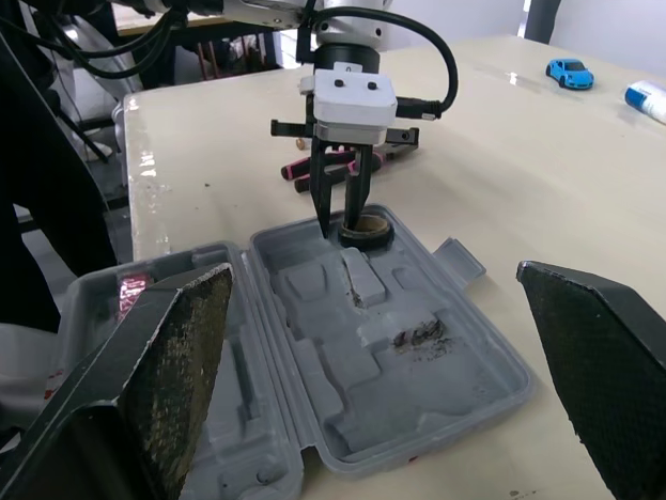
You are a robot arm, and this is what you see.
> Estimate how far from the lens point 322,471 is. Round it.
Approximately 8 in.
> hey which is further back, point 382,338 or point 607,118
Point 607,118.
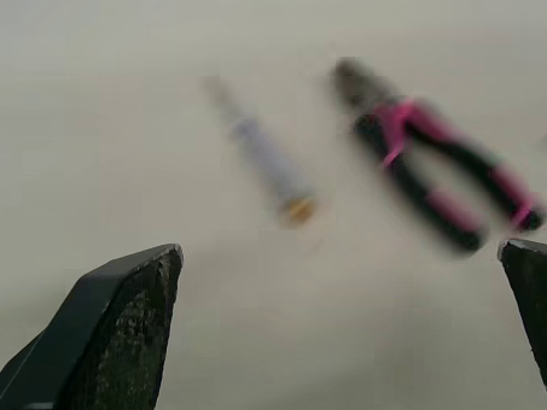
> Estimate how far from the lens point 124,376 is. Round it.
Approximately 3 in.
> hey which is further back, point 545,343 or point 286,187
Point 286,187.
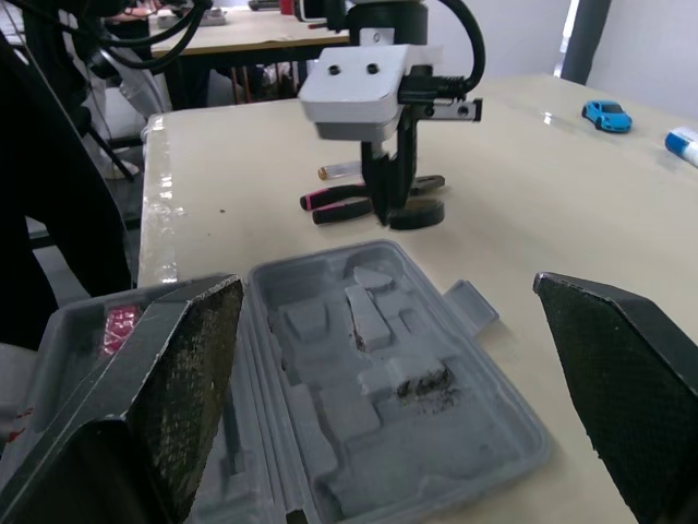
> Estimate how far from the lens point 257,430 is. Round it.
Approximately 8 in.
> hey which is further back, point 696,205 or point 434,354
Point 696,205.
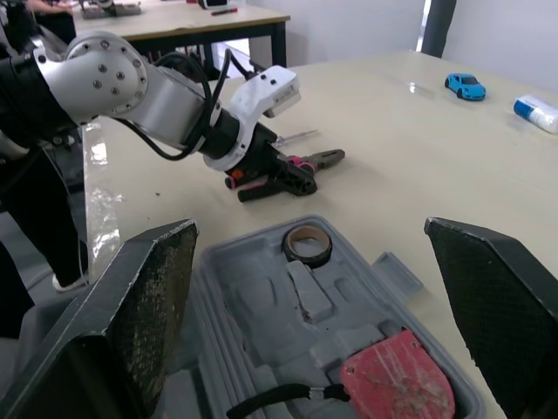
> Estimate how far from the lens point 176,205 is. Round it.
Approximately 15 in.
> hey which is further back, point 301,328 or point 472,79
Point 472,79.
